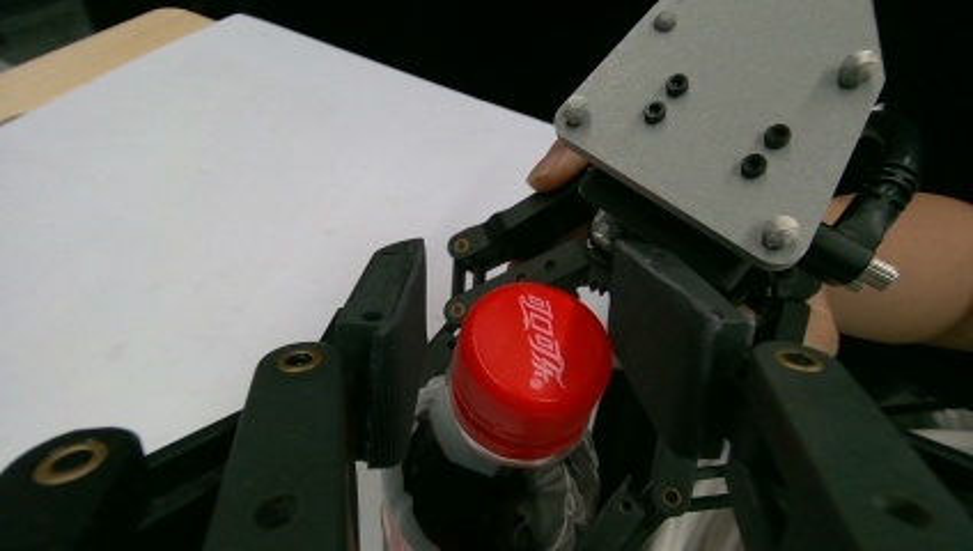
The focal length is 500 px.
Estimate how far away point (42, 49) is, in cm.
132.2
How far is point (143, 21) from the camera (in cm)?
51.8
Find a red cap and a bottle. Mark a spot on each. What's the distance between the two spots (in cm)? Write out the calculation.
Red cap: pixel (531, 361), depth: about 9.6 cm
Bottle: pixel (492, 487), depth: about 11.2 cm
Difference in the image plane: about 3.2 cm
Depth difference = 11.2 - 9.6 = 1.6 cm
Straight-line distance = sqrt(difference in the image plane^2 + depth difference^2) = sqrt(3.2^2 + 1.6^2) = 3.6 cm
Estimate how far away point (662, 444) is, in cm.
13.6
